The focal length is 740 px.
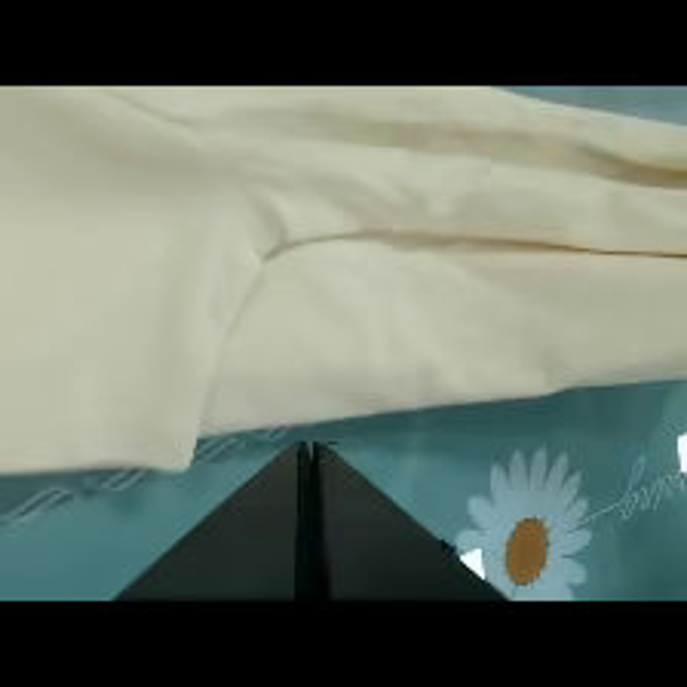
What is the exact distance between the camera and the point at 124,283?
0.937 feet

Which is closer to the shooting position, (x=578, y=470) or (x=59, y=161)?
(x=59, y=161)

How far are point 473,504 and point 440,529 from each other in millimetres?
27

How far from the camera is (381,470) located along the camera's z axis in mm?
365

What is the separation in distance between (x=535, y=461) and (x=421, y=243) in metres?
0.151

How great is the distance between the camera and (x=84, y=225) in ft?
0.906

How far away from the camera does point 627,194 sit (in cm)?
46.1

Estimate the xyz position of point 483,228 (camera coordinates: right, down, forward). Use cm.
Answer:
(8.8, -6.8, 39.6)

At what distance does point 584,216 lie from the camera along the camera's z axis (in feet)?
1.439

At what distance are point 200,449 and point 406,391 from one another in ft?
0.380

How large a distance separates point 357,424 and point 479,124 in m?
0.176

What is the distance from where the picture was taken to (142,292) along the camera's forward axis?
290mm

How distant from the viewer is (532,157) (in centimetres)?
42.2

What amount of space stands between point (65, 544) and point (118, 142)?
0.154m

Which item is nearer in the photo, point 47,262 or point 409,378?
point 47,262

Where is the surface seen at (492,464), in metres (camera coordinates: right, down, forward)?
(0.096, 0.061, 0.411)

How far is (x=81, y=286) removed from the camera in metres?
0.276

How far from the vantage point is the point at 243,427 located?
31.9 centimetres

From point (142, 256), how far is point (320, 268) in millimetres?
86

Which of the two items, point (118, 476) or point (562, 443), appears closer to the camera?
point (118, 476)

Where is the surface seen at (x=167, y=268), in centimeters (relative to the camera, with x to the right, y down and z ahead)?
(-6.1, -3.5, 29.6)
